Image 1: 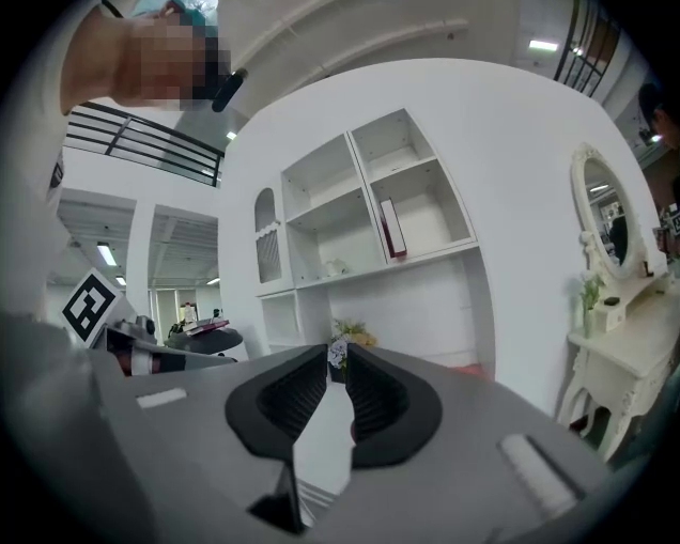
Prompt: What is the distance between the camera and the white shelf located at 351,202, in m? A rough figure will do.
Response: 0.66

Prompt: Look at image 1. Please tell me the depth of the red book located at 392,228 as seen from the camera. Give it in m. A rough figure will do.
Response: 0.45

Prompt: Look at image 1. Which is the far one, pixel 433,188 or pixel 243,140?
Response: pixel 243,140

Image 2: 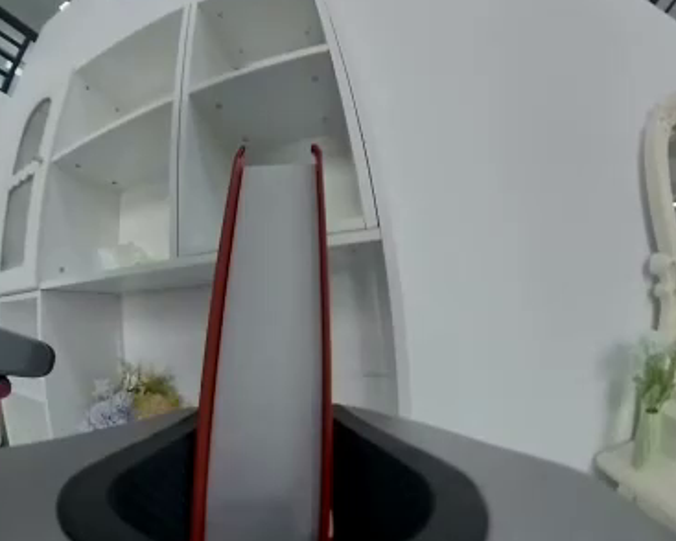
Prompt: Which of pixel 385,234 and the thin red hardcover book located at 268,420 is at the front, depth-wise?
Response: thin red hardcover book located at 268,420

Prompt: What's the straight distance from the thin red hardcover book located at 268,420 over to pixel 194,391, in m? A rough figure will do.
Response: 0.65

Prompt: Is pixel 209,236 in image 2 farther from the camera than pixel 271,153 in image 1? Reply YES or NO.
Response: NO

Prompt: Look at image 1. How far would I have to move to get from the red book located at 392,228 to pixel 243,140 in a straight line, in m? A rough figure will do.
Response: 2.29

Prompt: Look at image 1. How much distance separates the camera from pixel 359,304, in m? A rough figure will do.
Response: 0.82

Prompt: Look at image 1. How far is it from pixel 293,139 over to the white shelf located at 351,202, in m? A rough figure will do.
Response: 0.93

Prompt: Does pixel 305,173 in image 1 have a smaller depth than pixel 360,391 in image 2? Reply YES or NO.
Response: NO

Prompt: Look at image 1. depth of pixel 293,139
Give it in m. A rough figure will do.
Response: 1.03

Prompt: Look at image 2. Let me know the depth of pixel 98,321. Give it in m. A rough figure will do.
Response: 0.54

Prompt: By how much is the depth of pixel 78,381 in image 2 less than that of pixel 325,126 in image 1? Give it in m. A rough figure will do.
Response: 0.44

